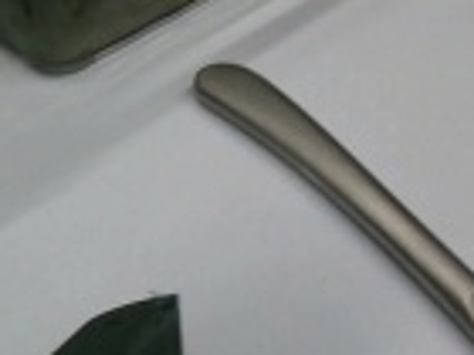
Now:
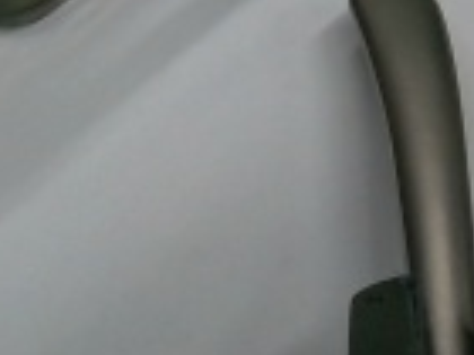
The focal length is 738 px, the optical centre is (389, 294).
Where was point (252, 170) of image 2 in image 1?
[237, 181]
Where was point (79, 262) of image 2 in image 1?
[102, 234]
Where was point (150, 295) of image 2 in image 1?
[156, 260]
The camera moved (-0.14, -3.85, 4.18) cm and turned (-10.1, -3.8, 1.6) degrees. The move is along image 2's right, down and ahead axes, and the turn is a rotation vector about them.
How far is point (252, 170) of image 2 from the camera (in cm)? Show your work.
Same point in image 1: (237, 181)
Lens distortion: small
Without the rotation = (237, 181) rotated by (10.1, 3.8, -1.6) degrees = (277, 49)
Parallax in y = 49 - 170 = -121 px
Pixels from centre = 49 - 294 = -245 px
Depth = (focal length × move down - pixels from centre × move ahead) / parallax = (738 × (-3.85) - (-245) × 4.18) / (-121) = (-2841.3 - (-1024.1)) / (-121) = -1817.2 / (-121) = 15.0 cm
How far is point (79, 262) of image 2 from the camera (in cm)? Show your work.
Same point in image 1: (102, 234)
Lens distortion: small
Without the rotation = (102, 234) rotated by (10.1, 3.8, -1.6) degrees = (146, 110)
Parallax in y = 110 - 262 = -152 px
Pixels from centre = 110 - 294 = -184 px
Depth = (focal length × move down - pixels from centre × move ahead) / parallax = (738 × (-3.85) - (-184) × 4.18) / (-152) = (-2841.3 - (-769.12)) / (-152) = -2072.18 / (-152) = 13.6 cm
